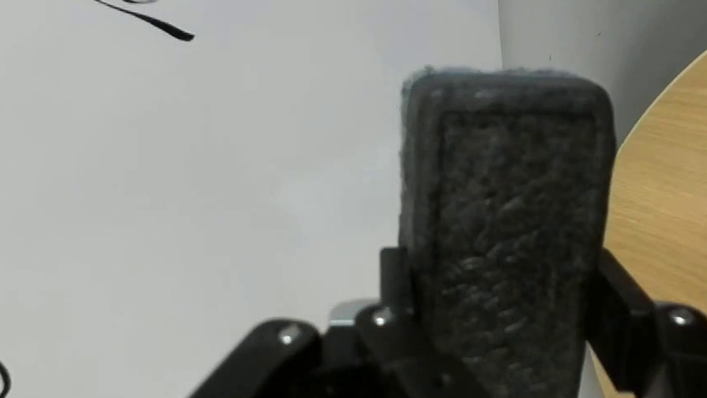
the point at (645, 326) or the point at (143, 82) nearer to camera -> the point at (645, 326)
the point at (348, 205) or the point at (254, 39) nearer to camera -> the point at (254, 39)
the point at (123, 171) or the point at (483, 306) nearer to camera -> the point at (483, 306)
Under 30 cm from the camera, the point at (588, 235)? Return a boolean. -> true
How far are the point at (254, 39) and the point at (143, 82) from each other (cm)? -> 7.1 cm
